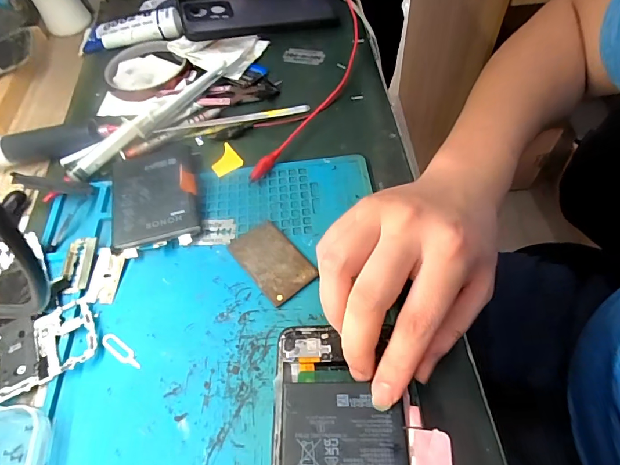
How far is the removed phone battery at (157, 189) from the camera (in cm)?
30.9
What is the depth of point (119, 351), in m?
0.245
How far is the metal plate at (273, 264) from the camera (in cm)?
27.4
